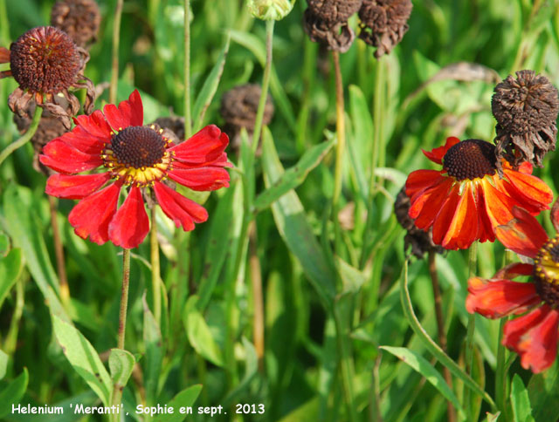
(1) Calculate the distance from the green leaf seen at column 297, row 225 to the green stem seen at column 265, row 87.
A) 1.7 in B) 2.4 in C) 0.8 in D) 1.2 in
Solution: B
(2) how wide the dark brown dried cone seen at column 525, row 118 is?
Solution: 0.7 in.
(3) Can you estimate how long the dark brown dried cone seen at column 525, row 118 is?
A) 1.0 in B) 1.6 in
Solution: A
